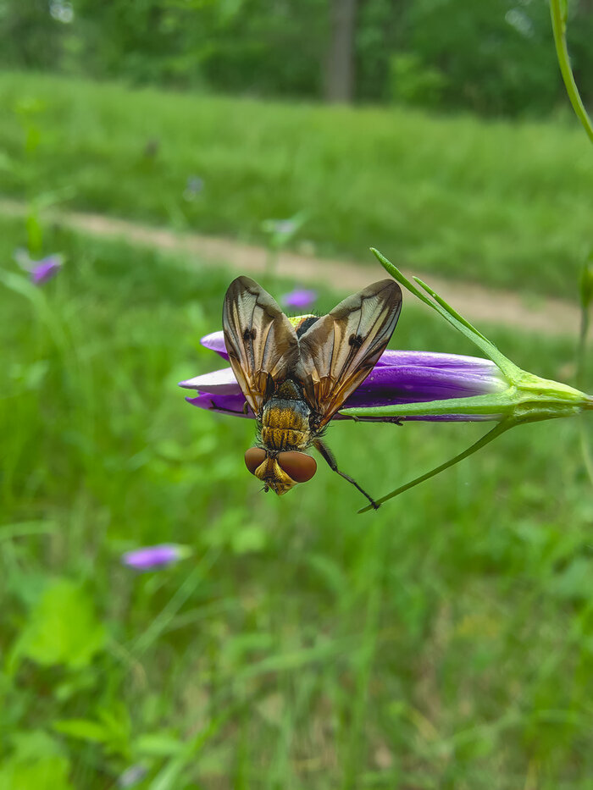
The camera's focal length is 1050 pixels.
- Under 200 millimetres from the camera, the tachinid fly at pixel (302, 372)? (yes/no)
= Yes
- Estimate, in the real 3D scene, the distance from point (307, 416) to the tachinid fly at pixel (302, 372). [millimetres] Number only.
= 3
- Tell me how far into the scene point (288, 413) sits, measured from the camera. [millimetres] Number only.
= 65
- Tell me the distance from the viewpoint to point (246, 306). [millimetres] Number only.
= 63
